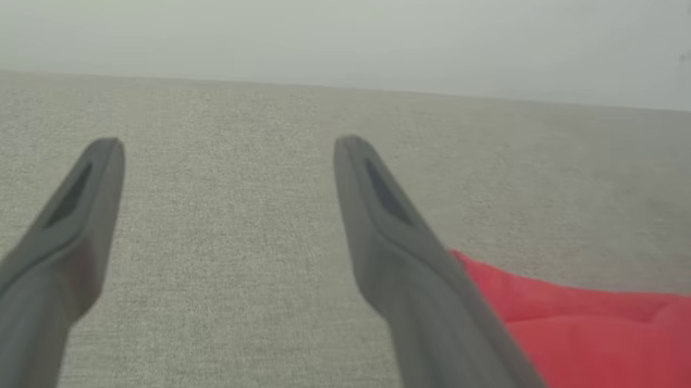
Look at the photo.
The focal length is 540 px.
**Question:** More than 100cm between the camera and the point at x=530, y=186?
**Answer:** no

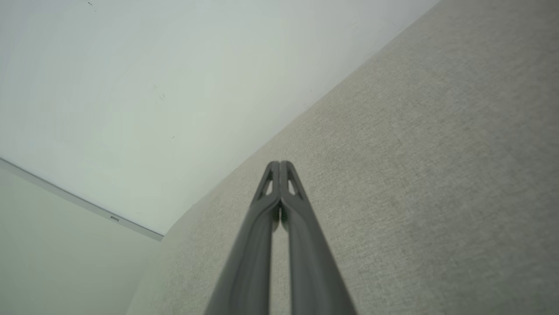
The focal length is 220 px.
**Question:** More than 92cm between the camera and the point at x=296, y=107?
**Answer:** no

